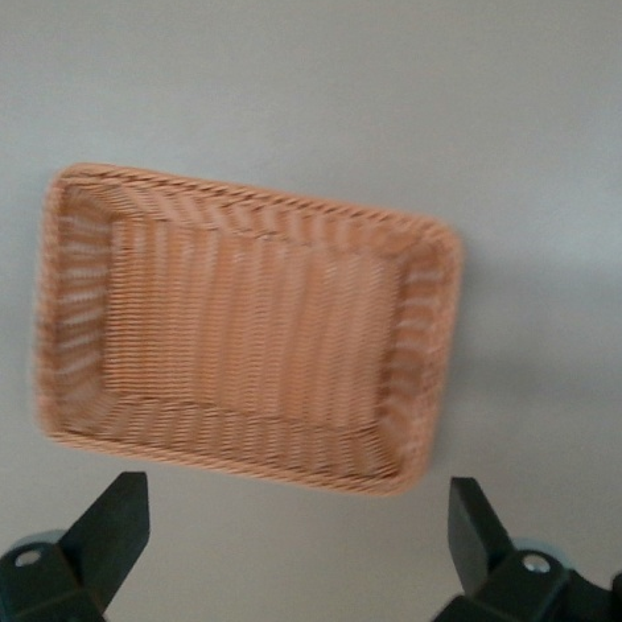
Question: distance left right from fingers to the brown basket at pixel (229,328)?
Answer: Left by 0.09m

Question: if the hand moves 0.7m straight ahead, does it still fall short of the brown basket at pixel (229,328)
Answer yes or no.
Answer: No

